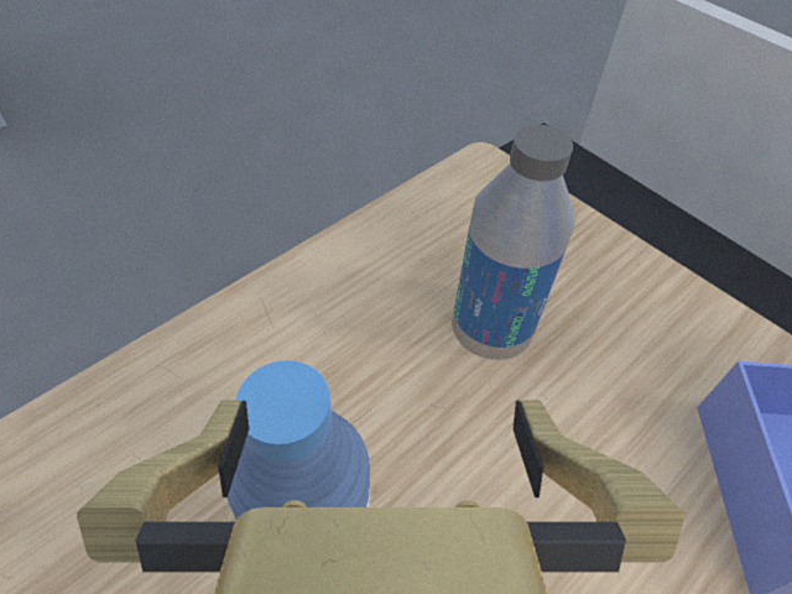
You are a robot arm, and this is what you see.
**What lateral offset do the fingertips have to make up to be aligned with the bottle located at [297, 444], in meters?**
0.026 meters left

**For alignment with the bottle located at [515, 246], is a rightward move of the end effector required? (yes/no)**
yes

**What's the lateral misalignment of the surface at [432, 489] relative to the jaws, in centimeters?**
3.0 centimeters right

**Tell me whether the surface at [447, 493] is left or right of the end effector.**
right

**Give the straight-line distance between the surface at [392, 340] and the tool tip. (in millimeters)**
around 256 millimeters

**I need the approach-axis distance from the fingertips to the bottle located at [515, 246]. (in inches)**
around 6.8 inches

